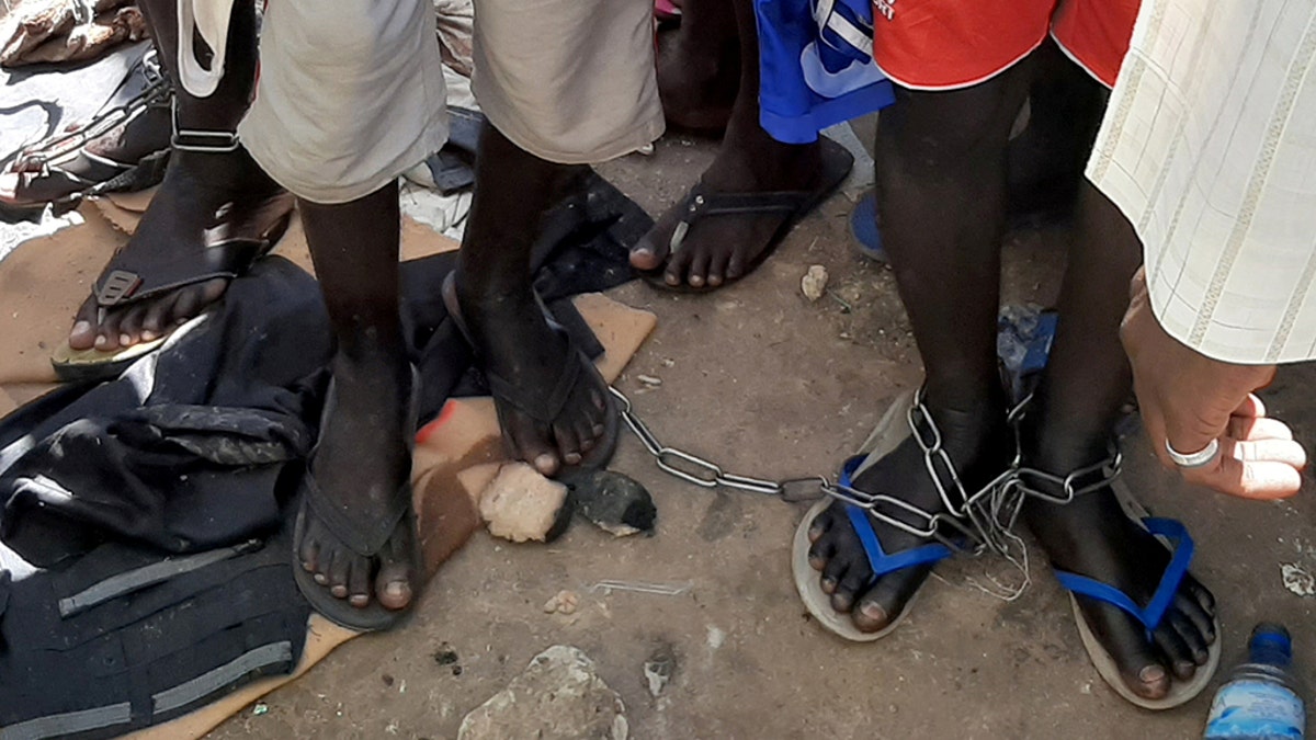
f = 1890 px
The camera depth at the blue flip flop seen at x=1143, y=613 is 1.49 m.
The camera depth at the flip flop sandal seen at x=358, y=538 is 1.54 m.
The picture puts the small rock seen at x=552, y=703 at a depth of 1.45 m.
Along the camera's viewing axis, the plastic water bottle seen at x=1259, y=693 is 1.46 m out.
Seen from the camera, of the spot at x=86, y=75 and the spot at x=1306, y=78 the further one is the spot at x=86, y=75.
The Euclidean distance from the small rock seen at x=552, y=703 to the flip flop sandal seen at x=358, y=538 measures 0.22 m.
The spot at x=955, y=410 appears at a camera distance of 1.53 m.
